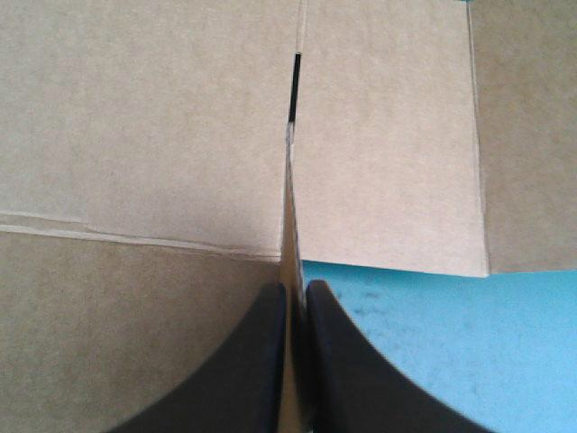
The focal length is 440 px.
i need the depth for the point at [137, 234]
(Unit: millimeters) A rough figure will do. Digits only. 221
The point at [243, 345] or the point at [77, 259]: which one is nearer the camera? point at [243, 345]
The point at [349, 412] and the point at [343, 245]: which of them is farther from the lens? point at [343, 245]
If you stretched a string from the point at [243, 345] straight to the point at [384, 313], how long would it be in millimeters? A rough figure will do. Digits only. 171
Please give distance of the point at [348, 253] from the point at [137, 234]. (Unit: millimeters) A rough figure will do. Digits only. 109
